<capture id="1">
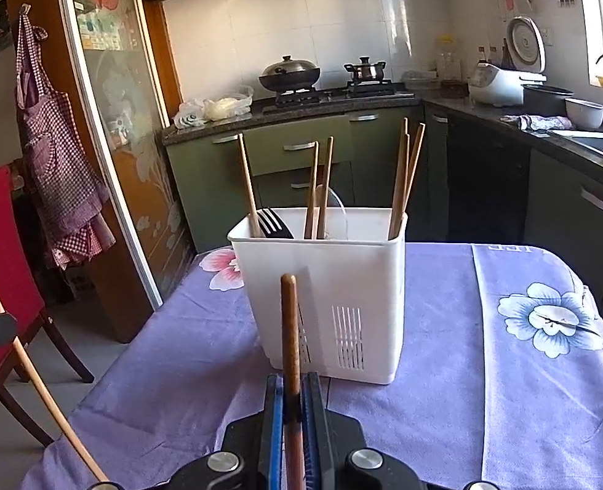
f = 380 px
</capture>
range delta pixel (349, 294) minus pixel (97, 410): -2.2 in
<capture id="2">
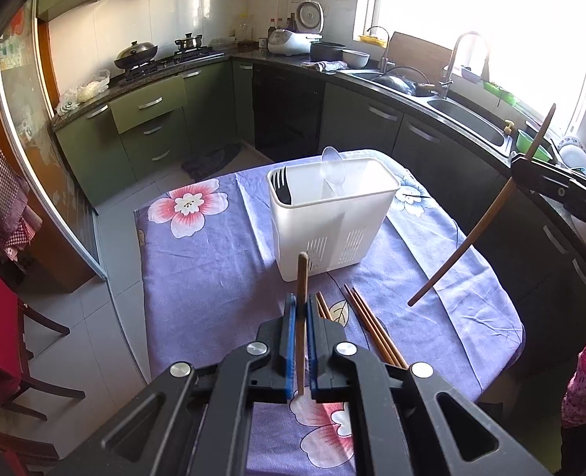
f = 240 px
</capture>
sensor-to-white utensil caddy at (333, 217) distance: 10.0 in
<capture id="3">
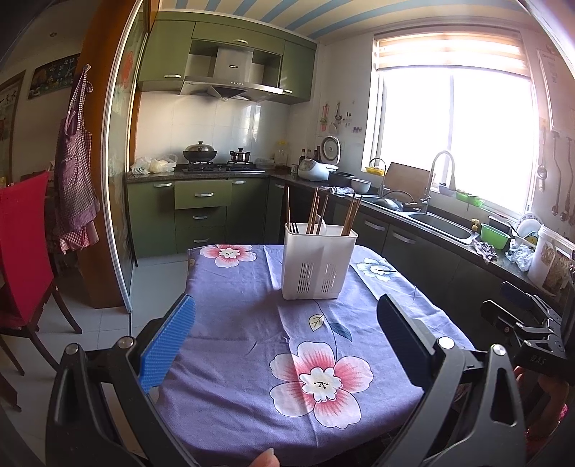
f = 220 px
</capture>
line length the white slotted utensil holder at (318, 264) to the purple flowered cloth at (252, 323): 6.9 in
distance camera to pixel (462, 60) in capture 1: 79.6 in
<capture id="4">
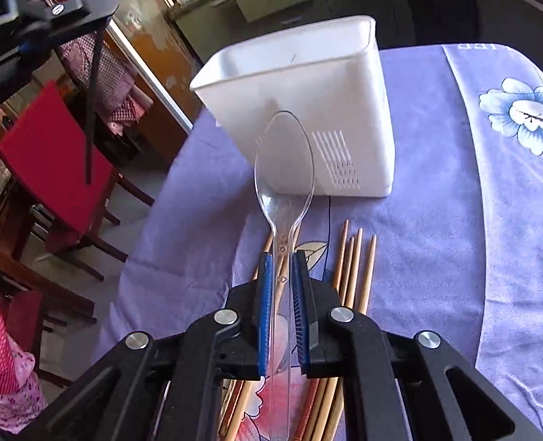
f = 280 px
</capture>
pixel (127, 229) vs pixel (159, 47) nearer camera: pixel (159, 47)
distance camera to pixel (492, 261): 7.1 in
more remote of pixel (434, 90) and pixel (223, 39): pixel (223, 39)
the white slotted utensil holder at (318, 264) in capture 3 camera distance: 17.4 in
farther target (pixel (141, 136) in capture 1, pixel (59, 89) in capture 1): pixel (141, 136) in capture 1
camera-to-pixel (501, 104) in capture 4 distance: 9.4 in
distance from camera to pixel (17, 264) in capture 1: 43.1 in
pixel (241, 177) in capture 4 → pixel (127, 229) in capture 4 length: 62.9 in
